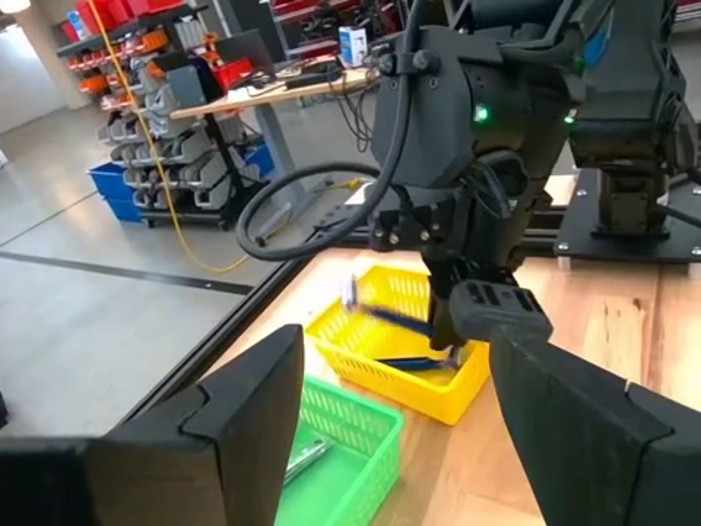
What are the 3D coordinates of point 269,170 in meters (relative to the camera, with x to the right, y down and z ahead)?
(-0.548, -0.627, 3.215)

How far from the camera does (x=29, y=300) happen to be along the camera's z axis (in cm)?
287.6

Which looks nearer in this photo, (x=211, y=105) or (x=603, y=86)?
(x=603, y=86)

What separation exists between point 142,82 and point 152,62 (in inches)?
6.13

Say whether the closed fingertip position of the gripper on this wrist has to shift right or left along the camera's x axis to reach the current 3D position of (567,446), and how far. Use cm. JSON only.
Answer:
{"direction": "right", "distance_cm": 2.3}

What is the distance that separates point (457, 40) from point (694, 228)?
0.332 meters

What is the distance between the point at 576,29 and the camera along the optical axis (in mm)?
230

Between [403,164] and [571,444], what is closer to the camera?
[571,444]

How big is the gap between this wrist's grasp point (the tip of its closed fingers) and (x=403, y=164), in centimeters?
15.3

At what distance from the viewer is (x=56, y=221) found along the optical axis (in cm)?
402.7

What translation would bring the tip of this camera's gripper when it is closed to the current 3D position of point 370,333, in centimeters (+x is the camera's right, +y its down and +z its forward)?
(0.7, 4.7, 33.9)

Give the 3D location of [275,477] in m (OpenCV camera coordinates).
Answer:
(-0.013, 0.038, 0.084)

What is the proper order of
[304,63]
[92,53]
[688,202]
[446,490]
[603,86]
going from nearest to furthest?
[446,490]
[603,86]
[688,202]
[304,63]
[92,53]

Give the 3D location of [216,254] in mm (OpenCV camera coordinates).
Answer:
(-760, -45, 2703)

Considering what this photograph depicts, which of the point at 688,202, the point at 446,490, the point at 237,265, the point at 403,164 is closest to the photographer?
the point at 403,164

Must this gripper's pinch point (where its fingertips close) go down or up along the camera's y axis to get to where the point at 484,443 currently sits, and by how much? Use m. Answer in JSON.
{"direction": "down", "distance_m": 0.107}

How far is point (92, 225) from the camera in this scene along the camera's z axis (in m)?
3.720

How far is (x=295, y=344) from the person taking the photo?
96 millimetres

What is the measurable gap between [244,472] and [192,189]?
9.794 ft

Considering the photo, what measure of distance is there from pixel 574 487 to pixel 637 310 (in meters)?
0.375

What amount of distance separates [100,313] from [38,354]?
1.082 feet

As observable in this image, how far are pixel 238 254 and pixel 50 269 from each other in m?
1.516

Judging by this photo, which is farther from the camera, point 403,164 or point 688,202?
point 688,202

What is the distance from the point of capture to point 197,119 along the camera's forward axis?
8.964 ft

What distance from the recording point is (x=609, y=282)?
42.4 centimetres

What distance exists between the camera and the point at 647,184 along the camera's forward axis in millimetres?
397

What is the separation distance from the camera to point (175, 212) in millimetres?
3126
